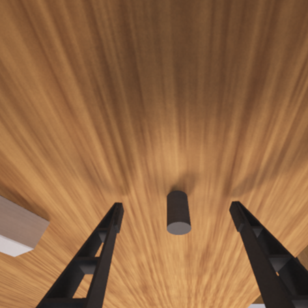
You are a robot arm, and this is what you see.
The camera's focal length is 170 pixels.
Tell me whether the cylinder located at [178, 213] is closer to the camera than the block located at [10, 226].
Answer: Yes.
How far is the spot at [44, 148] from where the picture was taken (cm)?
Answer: 11.1
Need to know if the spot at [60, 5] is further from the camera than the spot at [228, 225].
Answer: No.
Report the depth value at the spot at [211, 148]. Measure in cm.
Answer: 10.3
